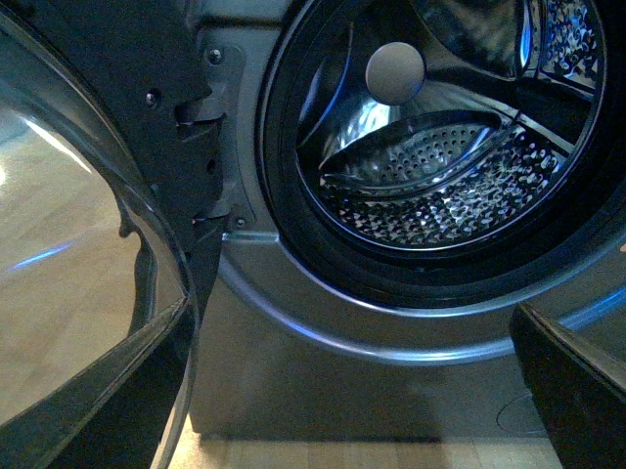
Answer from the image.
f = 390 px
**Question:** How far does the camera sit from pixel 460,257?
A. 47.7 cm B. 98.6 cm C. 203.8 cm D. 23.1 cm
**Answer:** A

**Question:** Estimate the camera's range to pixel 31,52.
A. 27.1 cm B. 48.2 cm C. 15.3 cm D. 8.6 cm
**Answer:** C

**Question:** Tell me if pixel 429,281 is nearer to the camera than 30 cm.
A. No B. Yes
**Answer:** A

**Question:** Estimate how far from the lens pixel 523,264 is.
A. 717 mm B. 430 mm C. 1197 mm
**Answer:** B

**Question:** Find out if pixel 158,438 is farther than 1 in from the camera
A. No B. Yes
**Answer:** B

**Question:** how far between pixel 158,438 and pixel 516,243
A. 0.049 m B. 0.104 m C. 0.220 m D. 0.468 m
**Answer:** D

